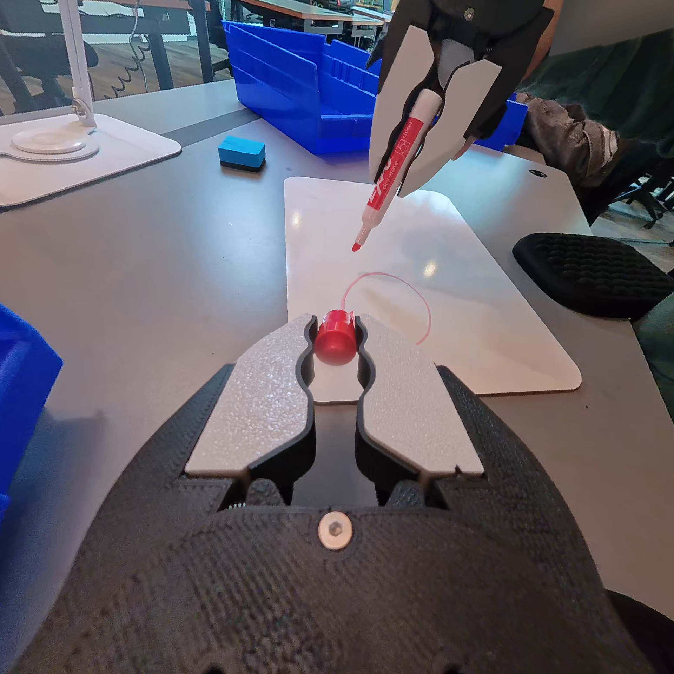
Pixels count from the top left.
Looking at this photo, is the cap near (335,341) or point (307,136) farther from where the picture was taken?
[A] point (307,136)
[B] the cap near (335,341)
A

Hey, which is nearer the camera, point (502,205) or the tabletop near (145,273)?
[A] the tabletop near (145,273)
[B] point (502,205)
A

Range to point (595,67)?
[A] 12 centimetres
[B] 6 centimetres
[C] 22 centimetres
C

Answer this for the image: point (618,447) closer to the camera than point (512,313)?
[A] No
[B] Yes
B

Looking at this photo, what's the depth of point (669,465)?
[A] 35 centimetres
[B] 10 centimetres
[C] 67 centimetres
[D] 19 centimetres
D

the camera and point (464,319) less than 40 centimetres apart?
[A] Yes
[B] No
A

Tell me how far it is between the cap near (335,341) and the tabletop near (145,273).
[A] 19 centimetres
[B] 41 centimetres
A

